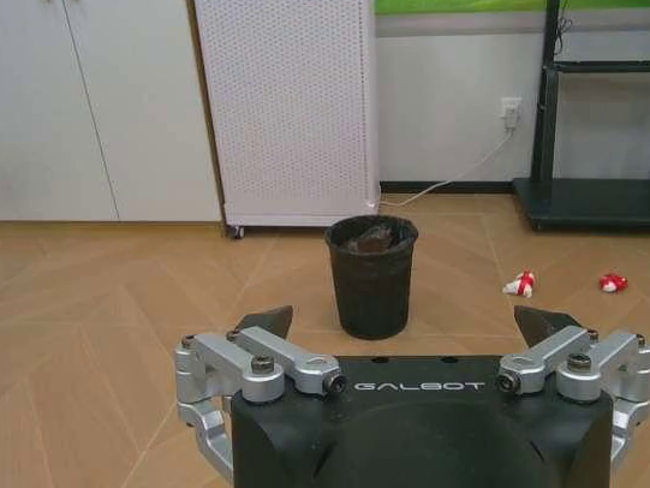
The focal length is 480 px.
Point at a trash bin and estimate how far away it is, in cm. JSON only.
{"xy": [373, 275], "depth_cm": 112.9}
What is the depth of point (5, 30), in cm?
154.6
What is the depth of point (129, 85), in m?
1.592
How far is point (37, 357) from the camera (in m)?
1.221
